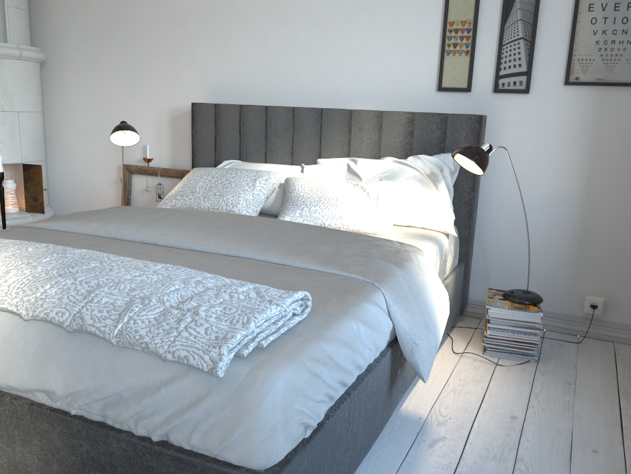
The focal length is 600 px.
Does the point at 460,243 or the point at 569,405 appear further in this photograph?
the point at 460,243

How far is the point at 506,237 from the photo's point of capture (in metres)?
3.05

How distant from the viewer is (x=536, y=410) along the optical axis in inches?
85.6

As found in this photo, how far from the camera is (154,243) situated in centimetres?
215

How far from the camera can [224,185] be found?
2745 millimetres

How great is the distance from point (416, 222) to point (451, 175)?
337mm

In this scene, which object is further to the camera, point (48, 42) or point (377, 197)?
point (48, 42)

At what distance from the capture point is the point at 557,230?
9.64 ft

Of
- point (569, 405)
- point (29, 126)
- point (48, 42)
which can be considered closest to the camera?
point (569, 405)

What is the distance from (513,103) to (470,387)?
1423 millimetres

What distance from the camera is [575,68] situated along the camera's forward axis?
277 centimetres

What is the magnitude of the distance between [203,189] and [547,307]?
71.3 inches

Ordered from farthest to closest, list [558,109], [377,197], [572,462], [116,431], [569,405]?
[558,109], [377,197], [569,405], [572,462], [116,431]

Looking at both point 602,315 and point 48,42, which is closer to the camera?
point 602,315

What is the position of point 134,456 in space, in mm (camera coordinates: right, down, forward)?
(-402, 488, 1322)

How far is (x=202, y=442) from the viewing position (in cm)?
125

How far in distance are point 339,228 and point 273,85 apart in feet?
4.17

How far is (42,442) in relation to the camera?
1.44 m

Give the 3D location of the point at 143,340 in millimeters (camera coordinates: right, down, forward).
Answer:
(-368, 221, 1272)

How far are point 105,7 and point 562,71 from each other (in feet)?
9.16

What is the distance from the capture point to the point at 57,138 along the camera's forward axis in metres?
4.20

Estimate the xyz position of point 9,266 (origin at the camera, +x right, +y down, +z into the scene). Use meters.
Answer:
(-0.82, 0.08, 1.59)

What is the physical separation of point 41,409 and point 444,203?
1895 mm
